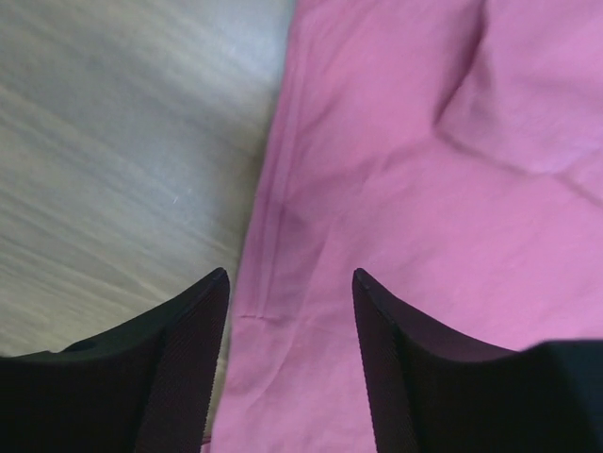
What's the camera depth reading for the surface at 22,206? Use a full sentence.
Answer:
In camera coordinates, the surface at 22,206 has a depth of 17 centimetres.
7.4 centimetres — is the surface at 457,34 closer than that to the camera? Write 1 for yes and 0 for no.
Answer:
0
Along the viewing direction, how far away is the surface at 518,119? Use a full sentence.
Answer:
The surface at 518,119 appears at a camera distance of 17 centimetres.
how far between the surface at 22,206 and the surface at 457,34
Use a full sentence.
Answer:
The real-world distance between the surface at 22,206 and the surface at 457,34 is approximately 21 centimetres.
